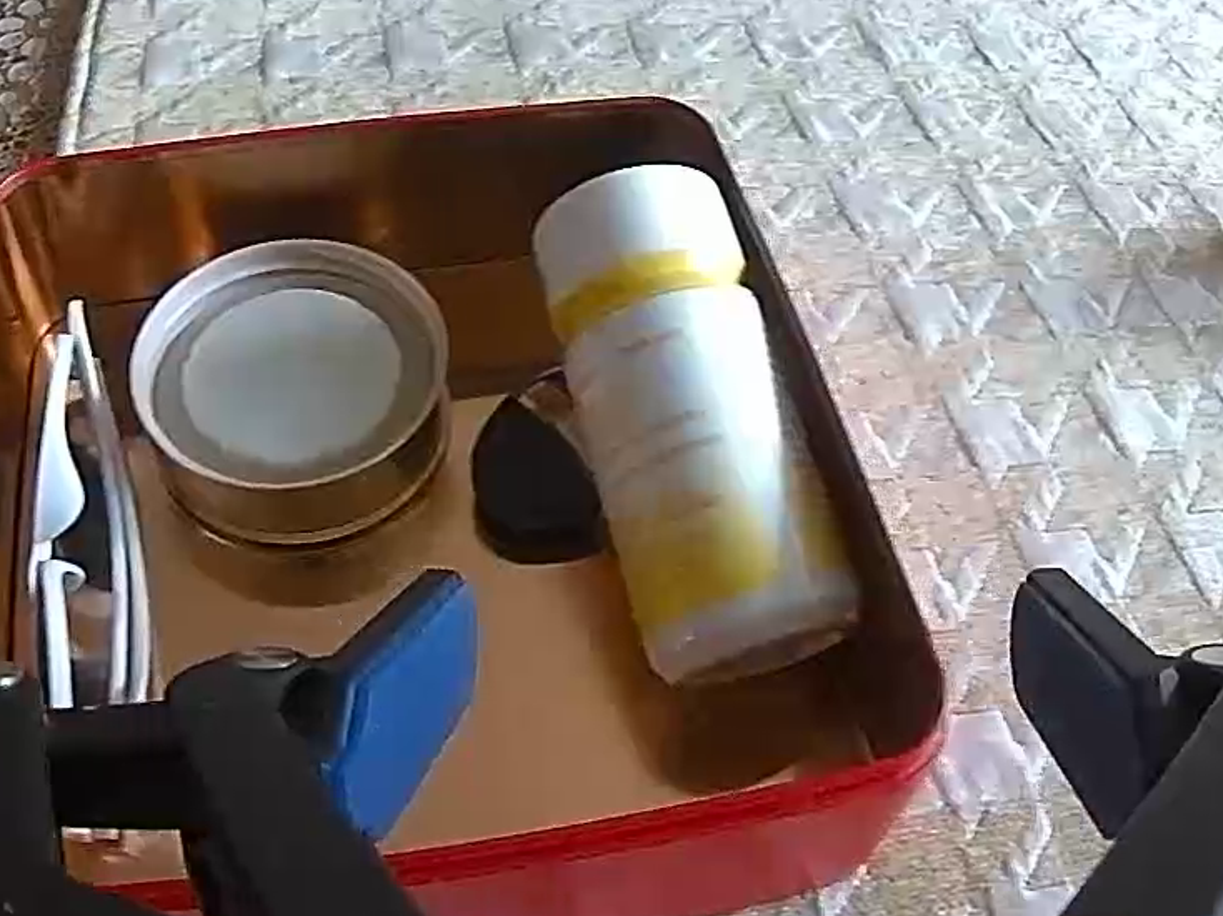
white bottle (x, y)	<678, 420>
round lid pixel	<290, 378>
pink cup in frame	no
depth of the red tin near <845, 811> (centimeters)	20
